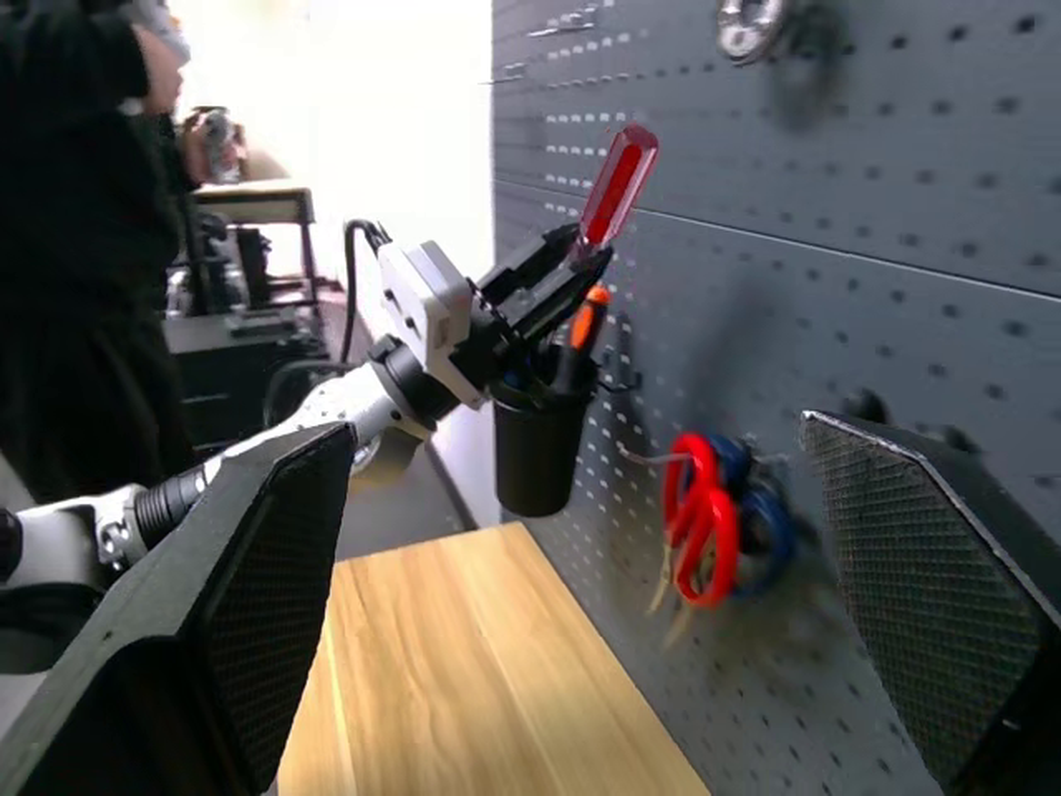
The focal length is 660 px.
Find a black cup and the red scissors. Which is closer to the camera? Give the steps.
Black cup: at (539, 422), depth ≈ 44.4 cm
Red scissors: at (702, 509), depth ≈ 33.4 cm
Compare the depths: 33.4 < 44.4
Closer: red scissors
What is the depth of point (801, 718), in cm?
35.9
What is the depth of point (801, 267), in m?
0.308
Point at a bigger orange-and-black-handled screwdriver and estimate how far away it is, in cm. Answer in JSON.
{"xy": [587, 324], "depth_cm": 45.6}
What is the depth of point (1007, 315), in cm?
22.7
